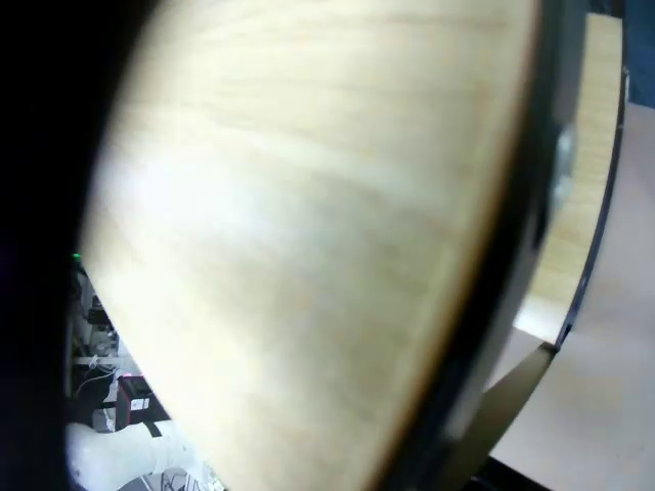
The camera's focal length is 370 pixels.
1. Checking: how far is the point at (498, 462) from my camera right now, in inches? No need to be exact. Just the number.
12
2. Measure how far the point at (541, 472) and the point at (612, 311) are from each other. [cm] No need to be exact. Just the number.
17
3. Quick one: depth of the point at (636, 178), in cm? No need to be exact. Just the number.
22
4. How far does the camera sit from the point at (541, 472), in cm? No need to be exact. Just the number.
27
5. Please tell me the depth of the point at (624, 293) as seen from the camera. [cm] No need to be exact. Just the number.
23
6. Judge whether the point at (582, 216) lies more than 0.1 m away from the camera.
Yes
